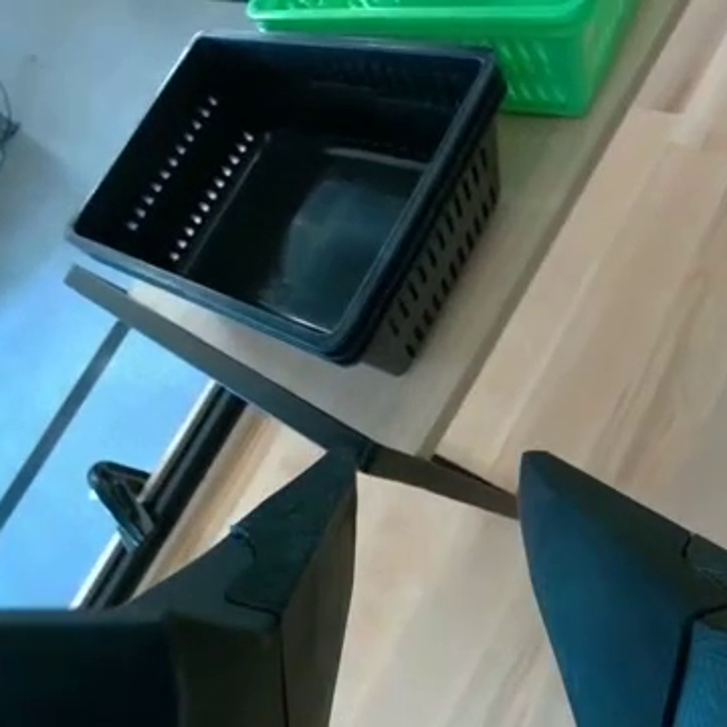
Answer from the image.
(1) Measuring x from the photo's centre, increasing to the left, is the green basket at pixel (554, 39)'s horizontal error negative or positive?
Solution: Negative.
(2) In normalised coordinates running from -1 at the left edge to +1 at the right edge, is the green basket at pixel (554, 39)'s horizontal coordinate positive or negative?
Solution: Positive.
